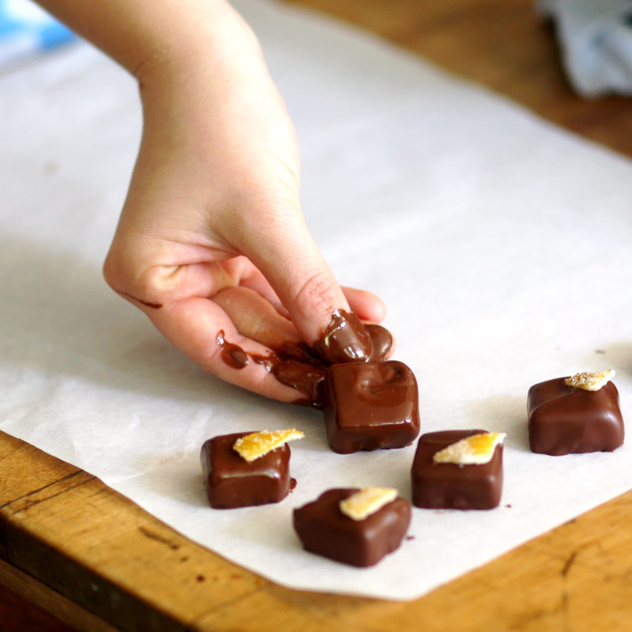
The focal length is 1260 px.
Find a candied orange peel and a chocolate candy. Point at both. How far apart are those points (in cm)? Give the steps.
Candied orange peel: pixel (471, 449), depth ≈ 34.7 cm
Chocolate candy: pixel (351, 531), depth ≈ 32.7 cm
Offset across the image ≈ 3.9 cm
Depth offset = 34.7 - 32.7 = 2.0 cm
Distance = √(offset across the image² + depth offset²) = √(3.9² + 2.0²) = 4.4 cm
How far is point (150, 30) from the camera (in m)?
0.41
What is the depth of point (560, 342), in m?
0.42
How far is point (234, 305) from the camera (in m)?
0.41
